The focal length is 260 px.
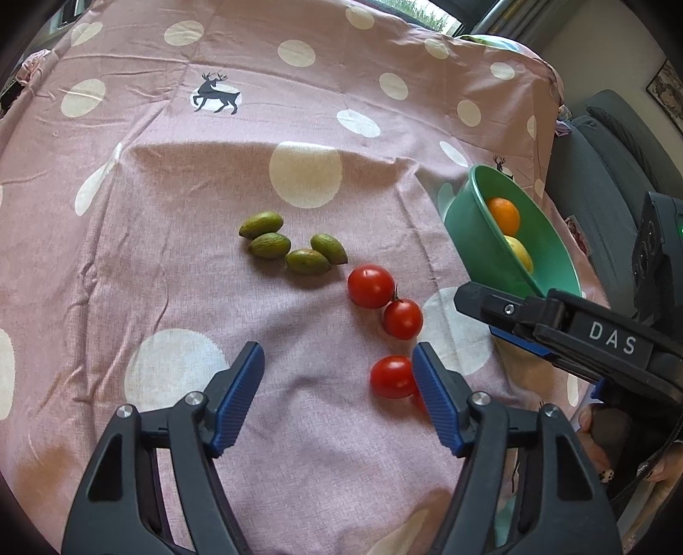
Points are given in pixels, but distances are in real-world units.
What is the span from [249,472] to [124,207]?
182 millimetres

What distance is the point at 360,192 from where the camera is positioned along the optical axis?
0.234 m

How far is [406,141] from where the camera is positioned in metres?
0.346

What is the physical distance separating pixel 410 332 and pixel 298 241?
106mm

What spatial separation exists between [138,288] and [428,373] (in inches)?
6.51

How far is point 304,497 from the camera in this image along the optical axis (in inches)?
3.94

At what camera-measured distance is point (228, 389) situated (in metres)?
0.078

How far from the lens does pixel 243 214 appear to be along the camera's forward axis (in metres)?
0.184

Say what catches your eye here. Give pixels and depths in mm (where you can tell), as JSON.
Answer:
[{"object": "grey sofa", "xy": [611, 179]}, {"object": "green bowl", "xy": [474, 239], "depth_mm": 206}, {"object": "pink cloth", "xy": [170, 179], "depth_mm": 156}]

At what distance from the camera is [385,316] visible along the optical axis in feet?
0.582

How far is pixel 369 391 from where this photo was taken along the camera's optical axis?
0.520 ft

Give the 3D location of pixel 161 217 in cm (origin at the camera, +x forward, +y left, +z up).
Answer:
(14.9, 12.8, 4.4)

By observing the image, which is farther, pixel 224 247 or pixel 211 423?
pixel 224 247

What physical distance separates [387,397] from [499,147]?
0.619 metres

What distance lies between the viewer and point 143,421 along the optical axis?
58 mm

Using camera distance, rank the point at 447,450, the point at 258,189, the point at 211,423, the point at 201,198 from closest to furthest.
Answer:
the point at 211,423
the point at 447,450
the point at 201,198
the point at 258,189

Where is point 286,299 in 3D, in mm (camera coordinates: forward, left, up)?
(169, 37, -13)

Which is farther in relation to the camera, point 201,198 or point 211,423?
point 201,198
